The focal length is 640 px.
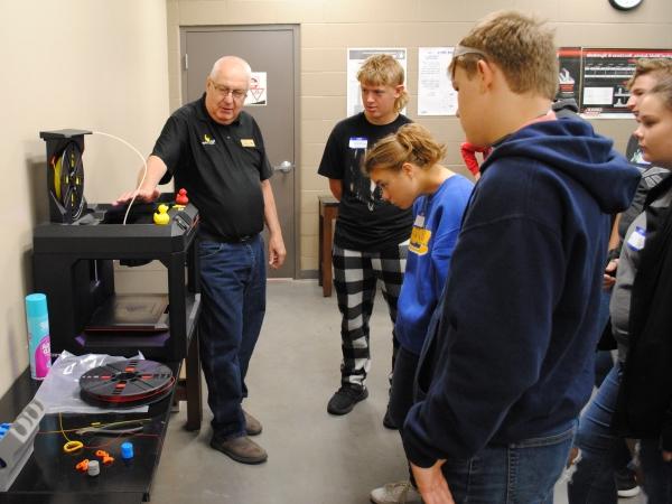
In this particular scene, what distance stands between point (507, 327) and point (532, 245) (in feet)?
0.41

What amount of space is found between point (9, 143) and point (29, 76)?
24cm

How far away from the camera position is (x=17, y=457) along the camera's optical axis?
45.7 inches

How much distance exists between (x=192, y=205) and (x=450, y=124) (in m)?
3.26

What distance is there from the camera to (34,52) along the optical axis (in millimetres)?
1776

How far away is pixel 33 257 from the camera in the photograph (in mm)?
1664

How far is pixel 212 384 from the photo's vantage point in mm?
2492

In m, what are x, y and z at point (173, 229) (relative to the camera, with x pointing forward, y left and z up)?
(1.69, 0.43, 0.06)

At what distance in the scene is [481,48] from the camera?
1.00 meters

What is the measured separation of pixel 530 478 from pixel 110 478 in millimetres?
747

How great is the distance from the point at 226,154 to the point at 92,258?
911 millimetres

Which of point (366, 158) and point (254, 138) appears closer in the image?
point (366, 158)

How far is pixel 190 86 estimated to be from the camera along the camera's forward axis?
16.0ft

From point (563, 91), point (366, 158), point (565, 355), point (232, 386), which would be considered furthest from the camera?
point (563, 91)

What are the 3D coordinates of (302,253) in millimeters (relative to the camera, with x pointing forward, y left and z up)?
(5184, 267, -14)

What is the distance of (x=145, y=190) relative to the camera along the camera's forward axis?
2055mm

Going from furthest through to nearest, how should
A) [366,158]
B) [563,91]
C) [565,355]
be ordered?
1. [563,91]
2. [366,158]
3. [565,355]

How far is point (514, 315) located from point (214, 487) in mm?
1743

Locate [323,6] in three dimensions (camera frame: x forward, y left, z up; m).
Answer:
(4.78, 0.10, 1.83)

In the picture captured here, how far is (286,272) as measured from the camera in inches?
206

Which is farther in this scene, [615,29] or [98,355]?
[615,29]

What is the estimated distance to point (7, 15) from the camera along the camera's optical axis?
5.25 feet

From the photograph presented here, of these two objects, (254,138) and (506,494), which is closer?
(506,494)
